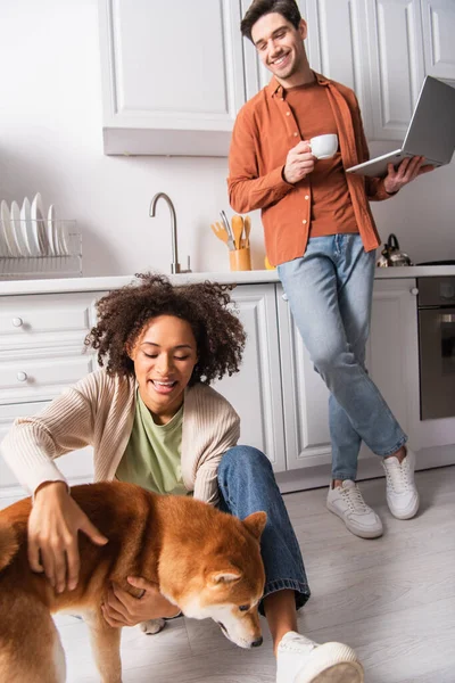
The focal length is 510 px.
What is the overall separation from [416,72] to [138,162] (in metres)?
1.36

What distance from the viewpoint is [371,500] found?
1.89m

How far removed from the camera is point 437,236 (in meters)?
2.79

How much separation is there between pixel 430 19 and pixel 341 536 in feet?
7.64

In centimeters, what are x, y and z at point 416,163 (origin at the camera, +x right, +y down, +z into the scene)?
(63, -59, 168)

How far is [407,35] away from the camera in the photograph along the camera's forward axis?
2334 millimetres

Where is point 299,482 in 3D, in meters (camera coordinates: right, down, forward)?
(0.29, 0.57, 2.05)

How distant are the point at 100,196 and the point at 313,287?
1225mm

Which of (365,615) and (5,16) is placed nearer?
(365,615)

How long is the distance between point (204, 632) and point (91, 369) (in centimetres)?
94

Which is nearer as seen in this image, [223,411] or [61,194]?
[223,411]

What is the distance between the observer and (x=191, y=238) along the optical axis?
8.02ft

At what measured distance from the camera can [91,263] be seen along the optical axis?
2350 mm

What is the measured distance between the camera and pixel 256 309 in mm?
1910

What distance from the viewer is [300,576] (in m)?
0.94

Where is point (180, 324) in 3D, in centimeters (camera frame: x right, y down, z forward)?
(-10, -4, 109)

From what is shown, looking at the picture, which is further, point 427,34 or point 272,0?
point 427,34

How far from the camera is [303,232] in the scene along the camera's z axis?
164 cm

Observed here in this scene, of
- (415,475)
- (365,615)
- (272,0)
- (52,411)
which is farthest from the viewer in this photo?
(415,475)

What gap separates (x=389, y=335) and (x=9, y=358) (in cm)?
144

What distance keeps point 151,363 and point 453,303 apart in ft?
5.09

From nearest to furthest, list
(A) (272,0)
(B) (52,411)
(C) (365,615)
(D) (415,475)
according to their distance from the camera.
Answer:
(B) (52,411) < (C) (365,615) < (A) (272,0) < (D) (415,475)

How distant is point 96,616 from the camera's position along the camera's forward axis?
845 mm
